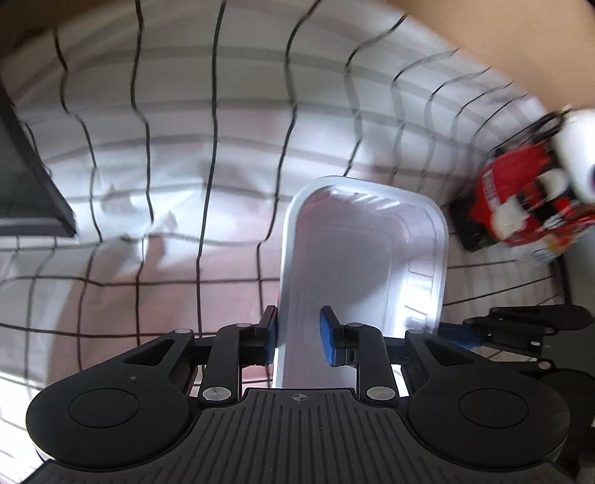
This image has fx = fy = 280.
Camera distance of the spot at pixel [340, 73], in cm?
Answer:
16.7 cm or so.
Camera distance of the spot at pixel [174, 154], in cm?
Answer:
16.7 cm or so.
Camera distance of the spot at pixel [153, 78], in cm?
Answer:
12.2 cm or so.
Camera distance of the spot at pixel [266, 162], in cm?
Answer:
18.7 cm or so.
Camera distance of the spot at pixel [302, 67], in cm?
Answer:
15.5 cm or so.
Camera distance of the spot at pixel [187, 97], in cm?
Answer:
13.6 cm or so.
